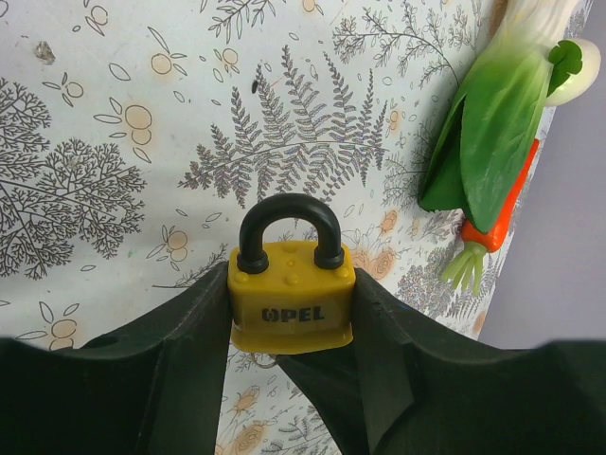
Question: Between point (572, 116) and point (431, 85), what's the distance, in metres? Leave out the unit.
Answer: 0.365

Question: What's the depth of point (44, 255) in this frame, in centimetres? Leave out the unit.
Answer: 14.6

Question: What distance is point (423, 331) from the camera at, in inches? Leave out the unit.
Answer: 3.3

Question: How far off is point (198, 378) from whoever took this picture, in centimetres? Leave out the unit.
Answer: 9.1

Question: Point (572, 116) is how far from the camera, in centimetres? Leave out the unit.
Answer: 51.3

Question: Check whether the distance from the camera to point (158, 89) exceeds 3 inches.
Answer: yes

